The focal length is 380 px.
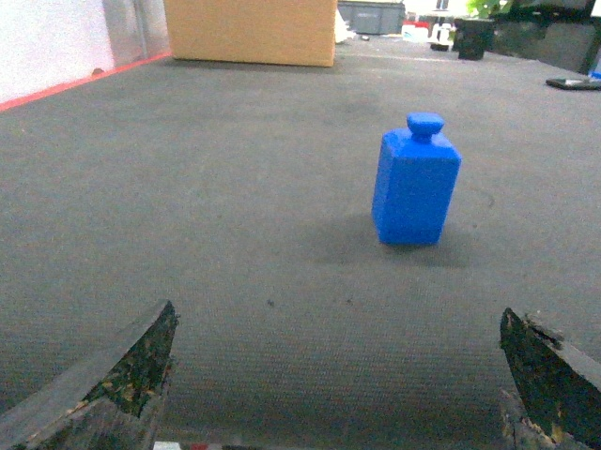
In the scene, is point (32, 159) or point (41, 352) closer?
point (41, 352)

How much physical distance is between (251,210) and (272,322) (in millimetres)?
132

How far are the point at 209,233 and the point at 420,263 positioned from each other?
0.157m

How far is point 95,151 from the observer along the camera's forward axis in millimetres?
434

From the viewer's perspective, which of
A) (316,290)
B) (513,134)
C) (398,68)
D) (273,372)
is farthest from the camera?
(398,68)

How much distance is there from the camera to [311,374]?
198 mm

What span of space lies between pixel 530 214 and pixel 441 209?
0.119 metres

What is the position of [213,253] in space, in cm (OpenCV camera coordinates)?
(-6.9, 1.3, 27.1)

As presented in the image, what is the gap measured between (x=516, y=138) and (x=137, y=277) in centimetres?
52.4

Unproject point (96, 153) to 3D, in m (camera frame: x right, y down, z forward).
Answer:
(-0.242, -0.093, 0.428)

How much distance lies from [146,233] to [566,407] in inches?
10.97

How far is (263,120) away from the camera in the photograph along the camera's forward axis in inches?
22.31

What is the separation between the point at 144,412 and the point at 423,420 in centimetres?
15.0

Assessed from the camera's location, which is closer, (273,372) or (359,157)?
(273,372)

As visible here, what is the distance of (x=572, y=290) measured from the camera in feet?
0.822

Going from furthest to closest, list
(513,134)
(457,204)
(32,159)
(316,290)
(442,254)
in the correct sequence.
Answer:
(513,134) → (32,159) → (457,204) → (442,254) → (316,290)

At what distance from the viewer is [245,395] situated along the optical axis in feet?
0.628

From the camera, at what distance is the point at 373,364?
20.2 centimetres

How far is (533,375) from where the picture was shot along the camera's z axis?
0.280 feet

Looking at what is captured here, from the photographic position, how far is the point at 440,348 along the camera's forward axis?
21.1 cm

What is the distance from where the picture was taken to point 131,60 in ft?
3.439

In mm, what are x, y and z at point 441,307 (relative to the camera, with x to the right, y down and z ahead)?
(81, 45, 233)
